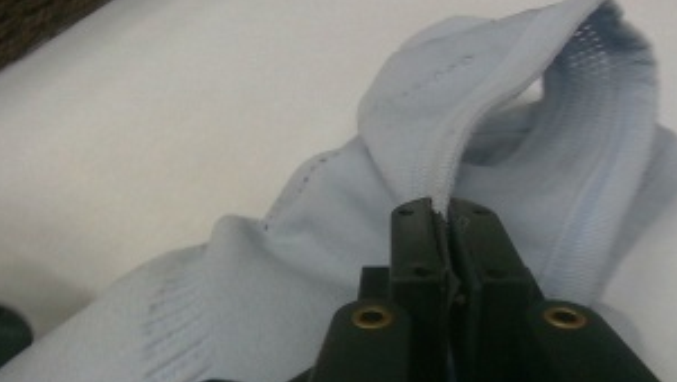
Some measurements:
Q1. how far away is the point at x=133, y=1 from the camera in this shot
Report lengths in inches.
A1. 14.0 inches

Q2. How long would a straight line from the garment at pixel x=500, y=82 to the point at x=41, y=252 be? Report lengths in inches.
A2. 8.1 inches

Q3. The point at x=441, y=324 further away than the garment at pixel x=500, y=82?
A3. no

